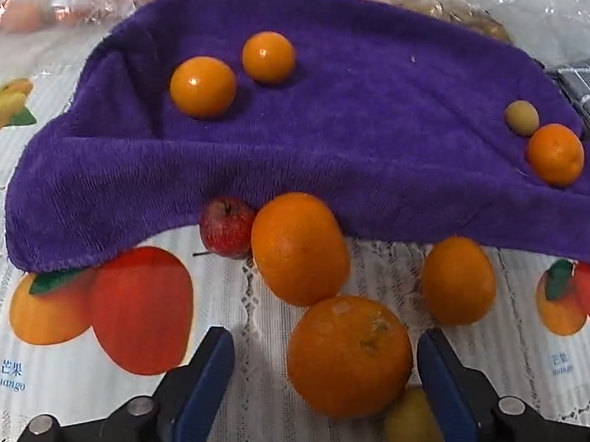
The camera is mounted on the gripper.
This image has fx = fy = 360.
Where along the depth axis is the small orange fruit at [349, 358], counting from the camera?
roughly 0.100 m
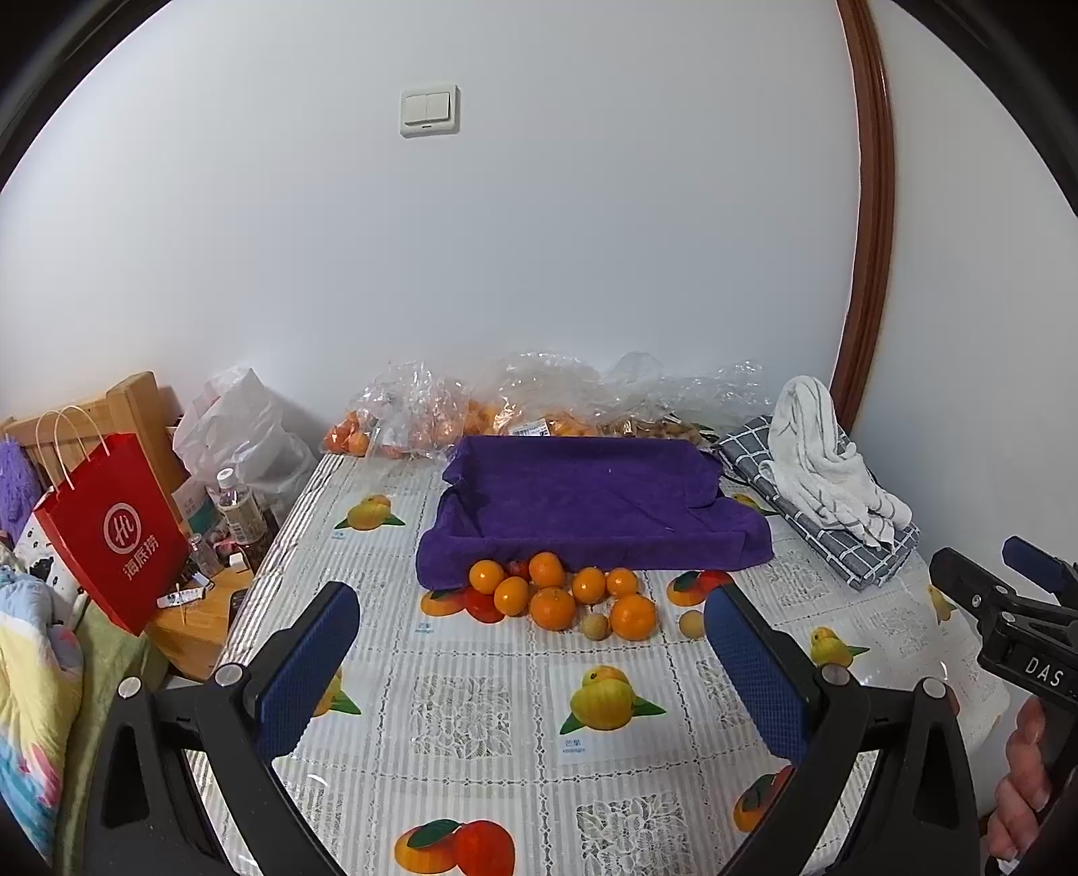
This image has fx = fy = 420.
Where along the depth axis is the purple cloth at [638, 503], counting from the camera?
roughly 0.508 m
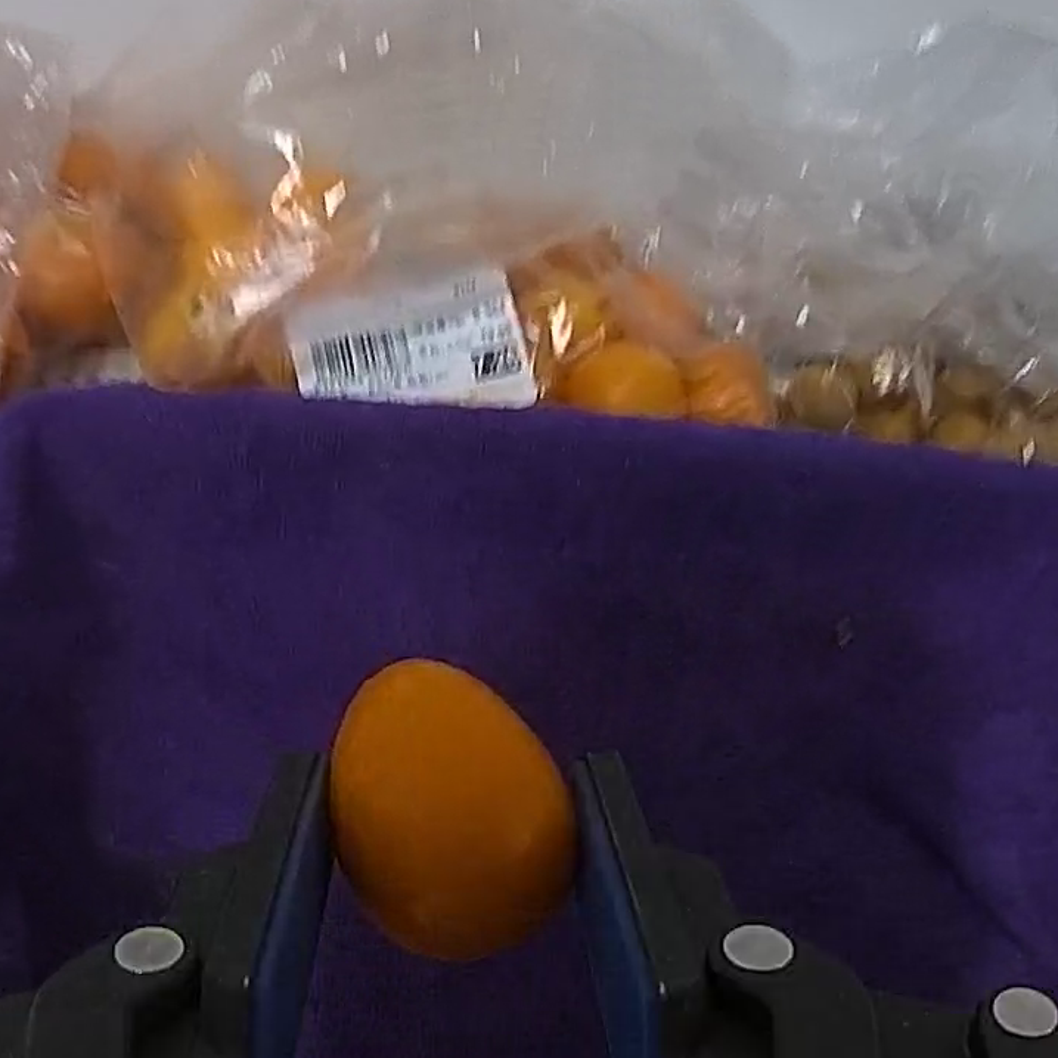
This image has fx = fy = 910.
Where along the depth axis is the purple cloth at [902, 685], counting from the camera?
roughly 0.211 m
